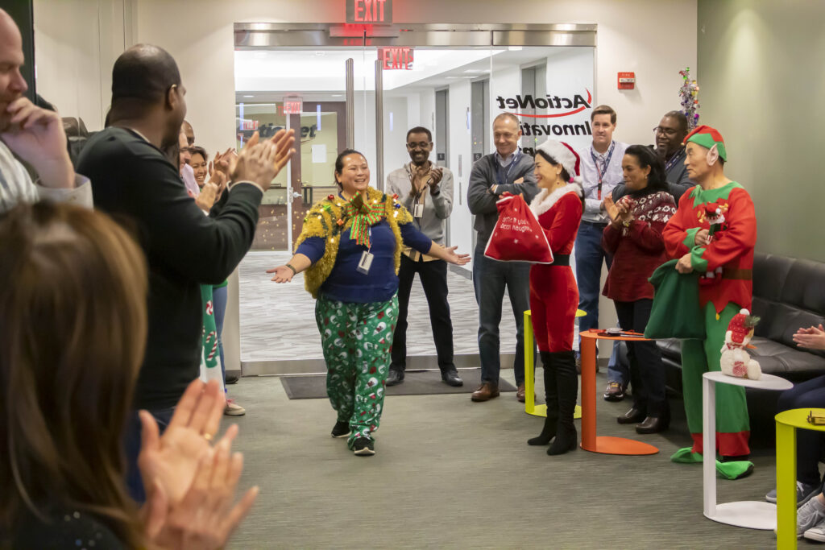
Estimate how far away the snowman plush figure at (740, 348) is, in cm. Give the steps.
Edge pixels: (743, 308), (747, 379)
Physical size ≈ 30.8 cm
Apparent size = sqrt((747 - 743)^2 + (379 - 308)^2) = 71 px
Focal length ≈ 920 px
Distance = focal length * physical size / apparent size = 920 * 30.8 / 71 = 399.1 cm
